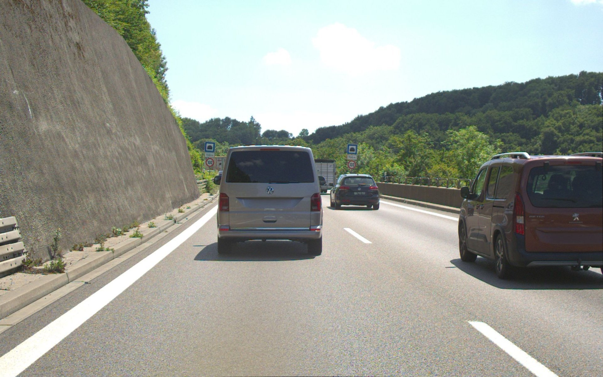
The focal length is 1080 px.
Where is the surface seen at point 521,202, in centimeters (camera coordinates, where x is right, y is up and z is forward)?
(308, -24, 1497)

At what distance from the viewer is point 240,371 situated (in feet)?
27.0

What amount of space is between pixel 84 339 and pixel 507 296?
19.8ft

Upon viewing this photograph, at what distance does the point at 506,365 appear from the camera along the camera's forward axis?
8655 mm

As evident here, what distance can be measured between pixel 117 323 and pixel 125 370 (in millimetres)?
2605

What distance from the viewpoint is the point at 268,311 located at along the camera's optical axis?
38.6 feet

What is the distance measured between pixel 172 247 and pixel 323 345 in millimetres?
11893

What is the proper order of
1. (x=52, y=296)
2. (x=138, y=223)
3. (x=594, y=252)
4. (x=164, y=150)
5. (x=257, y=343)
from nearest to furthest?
(x=257, y=343), (x=52, y=296), (x=594, y=252), (x=138, y=223), (x=164, y=150)

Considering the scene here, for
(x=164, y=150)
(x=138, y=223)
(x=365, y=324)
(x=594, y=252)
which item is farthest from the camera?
(x=164, y=150)

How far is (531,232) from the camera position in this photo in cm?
1431

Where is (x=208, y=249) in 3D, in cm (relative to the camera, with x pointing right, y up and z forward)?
(-173, -123, 2039)

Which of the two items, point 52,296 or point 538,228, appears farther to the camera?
point 538,228

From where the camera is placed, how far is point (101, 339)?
9722mm

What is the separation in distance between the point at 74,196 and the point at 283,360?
10925 millimetres

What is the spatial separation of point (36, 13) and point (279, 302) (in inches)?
398

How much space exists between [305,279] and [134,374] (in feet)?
24.1

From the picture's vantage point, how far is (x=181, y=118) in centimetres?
4930

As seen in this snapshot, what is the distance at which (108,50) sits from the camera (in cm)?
2900

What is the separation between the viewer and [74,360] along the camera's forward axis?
8.59 meters

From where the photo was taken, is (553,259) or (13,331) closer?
(13,331)

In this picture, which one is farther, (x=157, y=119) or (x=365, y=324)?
(x=157, y=119)

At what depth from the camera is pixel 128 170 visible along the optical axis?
26185 millimetres

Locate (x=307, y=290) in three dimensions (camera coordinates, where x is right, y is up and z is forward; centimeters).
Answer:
(11, -135, 1381)
